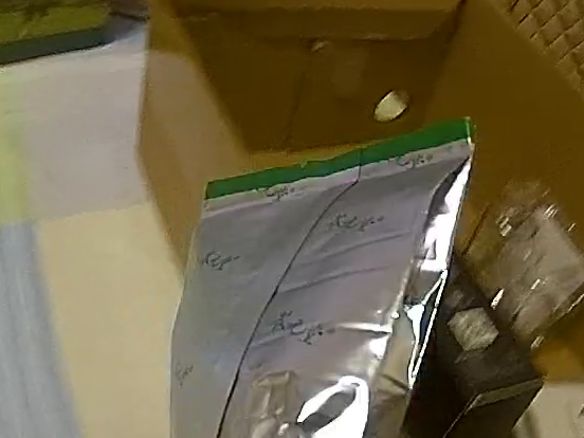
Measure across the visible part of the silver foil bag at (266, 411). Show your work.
True size ≈ 4.0 cm
Opposite edges: (171, 393), (393, 435)
Size in pixels = √((393 - 171)² + (435 - 393)²) = 226 px
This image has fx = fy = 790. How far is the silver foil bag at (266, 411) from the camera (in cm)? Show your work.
Distance = focal length · true size / size in pixels = 790 · 4.0 / 226 = 14.0 cm
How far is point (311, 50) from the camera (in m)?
0.46
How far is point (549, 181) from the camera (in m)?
0.44
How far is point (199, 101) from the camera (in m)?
0.35
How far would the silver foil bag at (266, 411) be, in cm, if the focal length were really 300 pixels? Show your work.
Distance = focal length · true size / size in pixels = 300 · 4.0 / 226 = 5.3 cm
